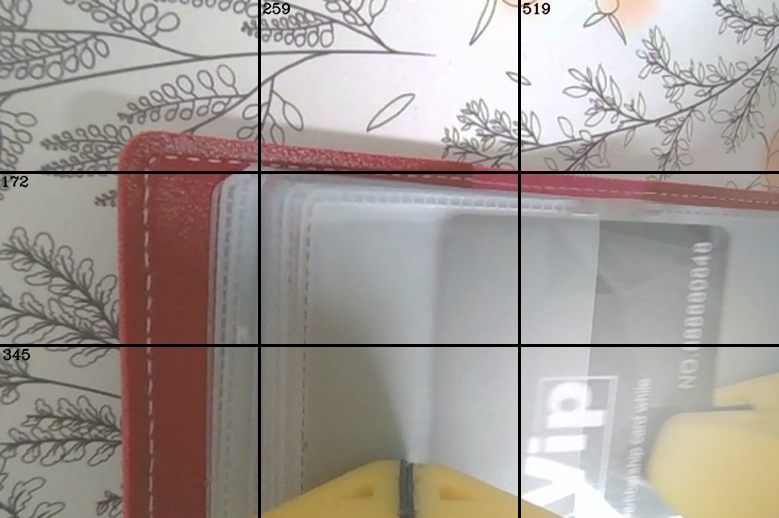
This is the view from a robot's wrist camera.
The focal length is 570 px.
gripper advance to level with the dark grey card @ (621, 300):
1.9 cm
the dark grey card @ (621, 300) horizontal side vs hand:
right
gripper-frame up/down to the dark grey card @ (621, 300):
2.6 cm up
